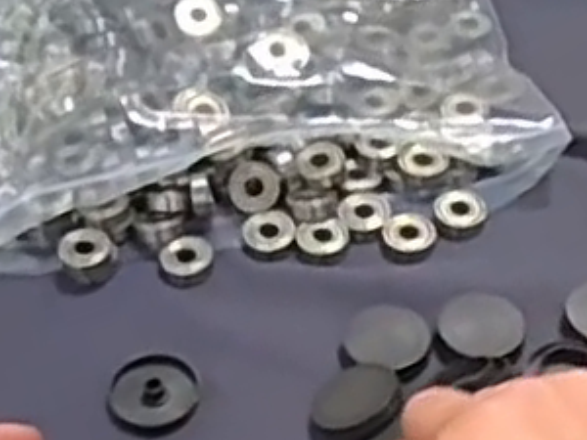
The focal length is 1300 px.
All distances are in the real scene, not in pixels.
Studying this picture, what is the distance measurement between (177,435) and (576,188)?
0.204 meters

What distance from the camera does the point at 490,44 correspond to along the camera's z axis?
61.3 centimetres

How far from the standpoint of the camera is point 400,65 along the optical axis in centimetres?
58.9

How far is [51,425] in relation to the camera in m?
0.477

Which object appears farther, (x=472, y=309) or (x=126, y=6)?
(x=126, y=6)

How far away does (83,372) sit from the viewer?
1.636 feet

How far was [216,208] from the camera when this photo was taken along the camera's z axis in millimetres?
551

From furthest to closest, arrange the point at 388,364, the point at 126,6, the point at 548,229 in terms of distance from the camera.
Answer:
the point at 126,6 → the point at 548,229 → the point at 388,364

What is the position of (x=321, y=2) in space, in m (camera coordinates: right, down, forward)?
(0.014, -0.105, 0.622)

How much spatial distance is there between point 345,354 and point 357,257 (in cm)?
5.7

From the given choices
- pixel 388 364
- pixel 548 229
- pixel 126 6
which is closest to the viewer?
pixel 388 364

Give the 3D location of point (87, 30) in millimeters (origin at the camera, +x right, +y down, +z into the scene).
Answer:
(-97, -89, 605)

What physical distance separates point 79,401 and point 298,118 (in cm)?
16.4

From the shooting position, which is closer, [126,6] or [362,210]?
[362,210]

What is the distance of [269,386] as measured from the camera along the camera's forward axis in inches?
19.09

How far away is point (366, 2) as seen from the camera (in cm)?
62.1

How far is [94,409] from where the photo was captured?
1.578ft

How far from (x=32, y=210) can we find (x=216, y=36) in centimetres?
12.6

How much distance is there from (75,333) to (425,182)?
162 millimetres

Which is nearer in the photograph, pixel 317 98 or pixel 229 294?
pixel 229 294

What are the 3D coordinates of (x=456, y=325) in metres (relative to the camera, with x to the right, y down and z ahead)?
(0.062, 0.040, 0.497)

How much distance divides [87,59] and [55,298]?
0.409 ft

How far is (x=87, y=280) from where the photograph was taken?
1.752ft
